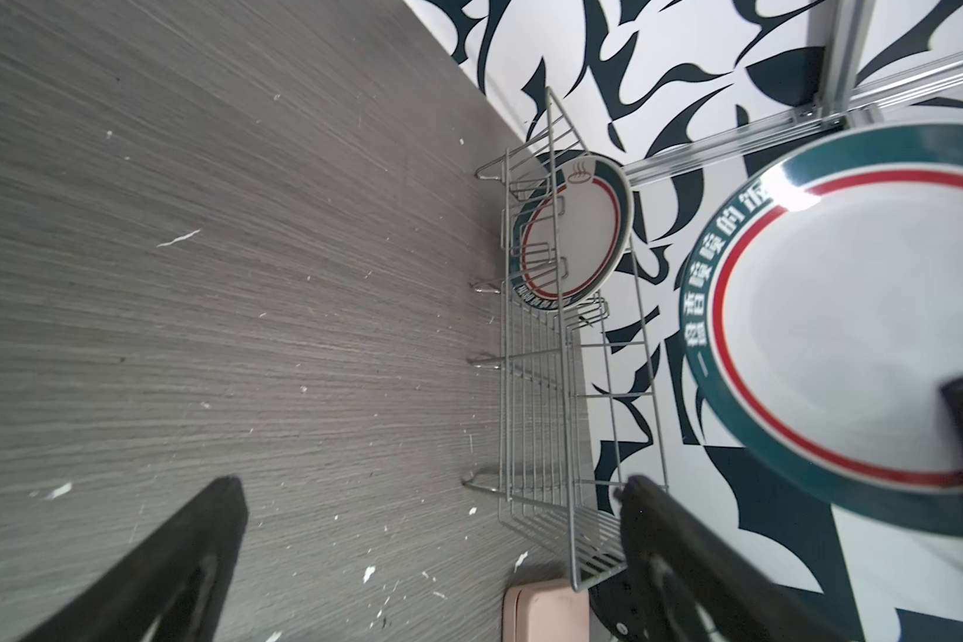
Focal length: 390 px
remaining stroke from the jaw tips to the teal-banded plate at (865, 243):
155 millimetres
the teal-banded plate at (865, 243) left or right of hand:
right
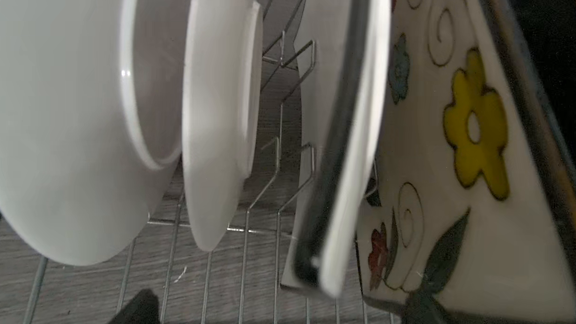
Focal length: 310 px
remaining stroke from the jaw tips to the dish rack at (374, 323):
109 millimetres
the dish rack left or right of hand:
right
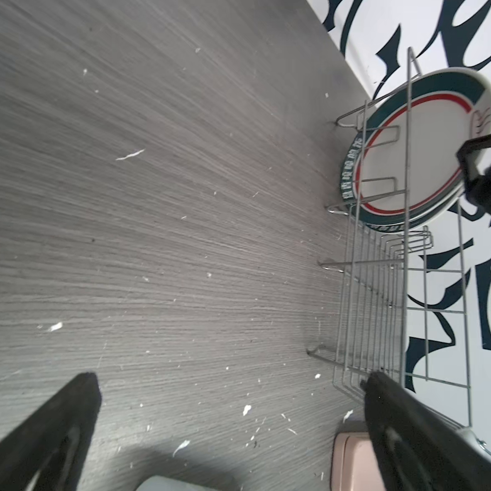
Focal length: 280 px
remaining stroke from the jaw tips to the teal-banded plate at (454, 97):
305 millimetres
the teal-banded plate left or right of hand:
right
